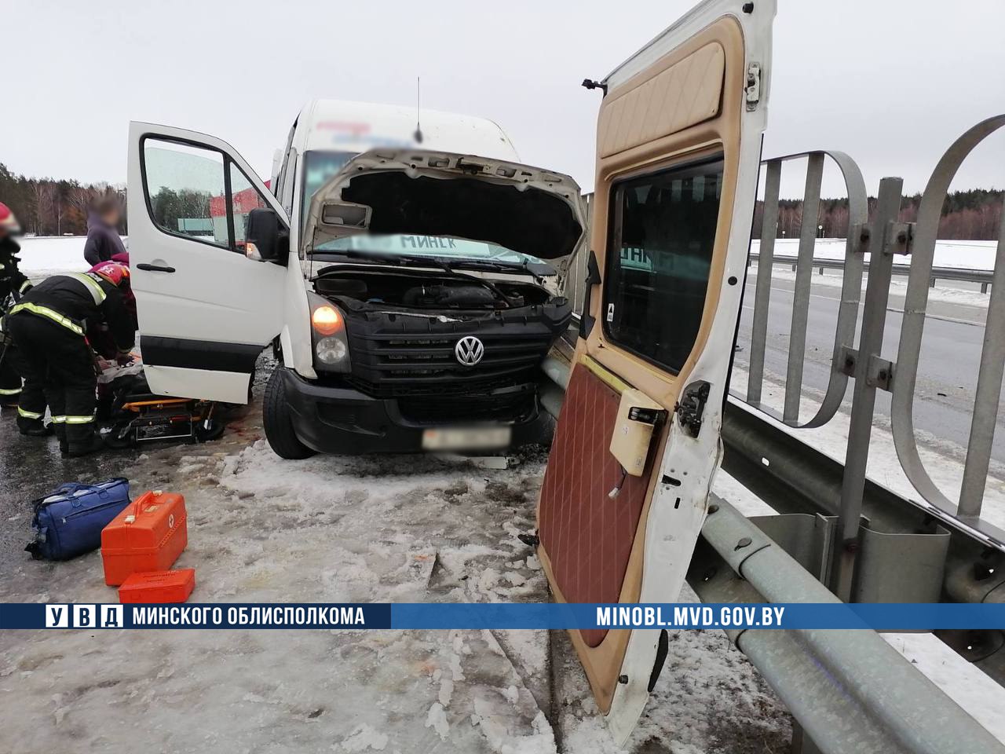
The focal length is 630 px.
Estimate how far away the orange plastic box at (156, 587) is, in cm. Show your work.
Opposite edges: (118, 589), (195, 585)
Actual span ~ 34.6 cm
Span in the image = sqrt((195 - 118)**2 + (589 - 585)**2) = 77 px
Distance from the camera = focal length * actual span / span in the image = 630 * 34.6 / 77 = 283.1 cm
